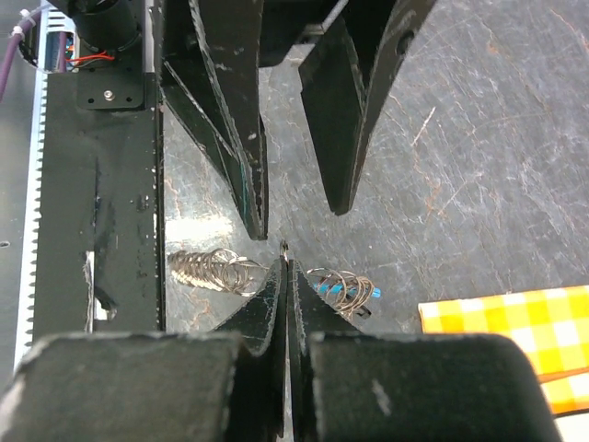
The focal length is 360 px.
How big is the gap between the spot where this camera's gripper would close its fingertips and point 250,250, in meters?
0.233

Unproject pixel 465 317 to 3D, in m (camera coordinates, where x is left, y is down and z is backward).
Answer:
(-0.181, 0.100, -0.376)

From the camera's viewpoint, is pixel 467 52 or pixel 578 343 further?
pixel 467 52

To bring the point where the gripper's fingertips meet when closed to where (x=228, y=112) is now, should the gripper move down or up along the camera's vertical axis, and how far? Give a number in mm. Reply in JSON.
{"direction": "up", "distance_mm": 56}

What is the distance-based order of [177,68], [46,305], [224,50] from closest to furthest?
1. [224,50]
2. [177,68]
3. [46,305]

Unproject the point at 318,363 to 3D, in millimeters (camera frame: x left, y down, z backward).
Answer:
(-3, 14, -35)

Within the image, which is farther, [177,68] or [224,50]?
[177,68]

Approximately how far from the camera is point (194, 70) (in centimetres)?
14.1

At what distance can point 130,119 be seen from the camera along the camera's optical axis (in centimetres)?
39.9

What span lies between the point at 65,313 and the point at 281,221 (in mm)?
227

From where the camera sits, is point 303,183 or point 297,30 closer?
point 297,30

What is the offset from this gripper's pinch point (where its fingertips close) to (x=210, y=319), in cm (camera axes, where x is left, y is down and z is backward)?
(8.0, 7.6, -20.6)

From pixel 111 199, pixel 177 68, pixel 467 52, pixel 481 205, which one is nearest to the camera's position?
pixel 177 68

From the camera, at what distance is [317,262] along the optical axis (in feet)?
1.254

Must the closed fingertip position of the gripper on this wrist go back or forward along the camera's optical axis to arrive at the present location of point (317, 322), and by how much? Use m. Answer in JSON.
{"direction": "back", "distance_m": 0.063}

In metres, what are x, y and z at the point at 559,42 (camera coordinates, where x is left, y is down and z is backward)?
(-0.378, -0.254, -0.505)

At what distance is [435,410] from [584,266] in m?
0.510

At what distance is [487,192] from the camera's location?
42.8cm

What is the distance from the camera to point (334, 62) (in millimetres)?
149

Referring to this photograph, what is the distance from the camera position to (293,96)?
0.432m

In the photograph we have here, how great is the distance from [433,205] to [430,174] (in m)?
0.039

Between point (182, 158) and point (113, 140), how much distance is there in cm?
7.7

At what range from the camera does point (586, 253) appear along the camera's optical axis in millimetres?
422

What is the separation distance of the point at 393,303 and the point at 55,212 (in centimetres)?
36.1

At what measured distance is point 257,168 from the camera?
133 millimetres

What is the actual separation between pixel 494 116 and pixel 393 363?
516mm

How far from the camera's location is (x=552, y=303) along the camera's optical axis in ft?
1.291
